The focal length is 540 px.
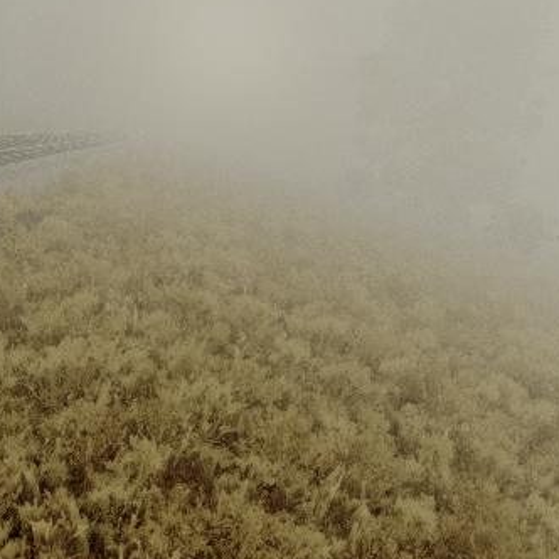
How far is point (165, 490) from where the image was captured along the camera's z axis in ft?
14.9

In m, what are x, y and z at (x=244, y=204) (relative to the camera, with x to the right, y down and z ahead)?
(-1.30, -2.81, 20.71)

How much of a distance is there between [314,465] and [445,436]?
1.93 m

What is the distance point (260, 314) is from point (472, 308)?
19.3 ft

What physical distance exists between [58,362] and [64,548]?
1.90 meters

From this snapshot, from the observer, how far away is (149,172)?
2409 centimetres

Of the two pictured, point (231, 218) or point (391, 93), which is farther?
point (391, 93)

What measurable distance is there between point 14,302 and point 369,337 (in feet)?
16.6

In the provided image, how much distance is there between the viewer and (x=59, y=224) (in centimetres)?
1155

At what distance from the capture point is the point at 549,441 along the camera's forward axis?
24.1 ft

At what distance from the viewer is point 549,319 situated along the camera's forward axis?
13.6m

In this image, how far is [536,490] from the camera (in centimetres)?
554

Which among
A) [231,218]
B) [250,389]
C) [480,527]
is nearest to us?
[480,527]

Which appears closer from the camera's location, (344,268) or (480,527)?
(480,527)

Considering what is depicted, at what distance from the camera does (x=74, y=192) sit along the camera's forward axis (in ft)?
52.4

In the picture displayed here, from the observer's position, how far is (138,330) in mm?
7354

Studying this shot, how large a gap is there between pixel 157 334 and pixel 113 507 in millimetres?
2886

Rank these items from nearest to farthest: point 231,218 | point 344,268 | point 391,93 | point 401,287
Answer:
1. point 401,287
2. point 344,268
3. point 231,218
4. point 391,93

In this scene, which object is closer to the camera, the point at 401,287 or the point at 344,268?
the point at 401,287
